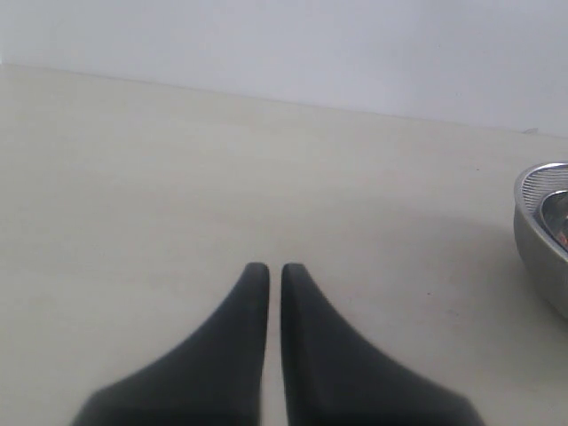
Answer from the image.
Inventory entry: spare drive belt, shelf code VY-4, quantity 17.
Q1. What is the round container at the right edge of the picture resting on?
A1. A pale, flat tabletop

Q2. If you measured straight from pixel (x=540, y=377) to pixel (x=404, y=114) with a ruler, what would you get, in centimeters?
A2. approximately 41.3 cm

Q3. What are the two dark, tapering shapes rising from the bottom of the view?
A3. They are the fingers of the gripper that the camera is mounted on.

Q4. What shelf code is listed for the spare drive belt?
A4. VY-4

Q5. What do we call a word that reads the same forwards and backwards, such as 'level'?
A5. Such a word is called a palindrome.

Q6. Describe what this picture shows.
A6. A gripper's two dark fingers point out over a mostly empty pale tabletop, with a silvery metal bowl partly in view at the right and a plain light wall behind.

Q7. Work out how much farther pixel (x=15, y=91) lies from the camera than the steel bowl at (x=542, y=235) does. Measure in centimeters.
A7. approximately 27.3 cm

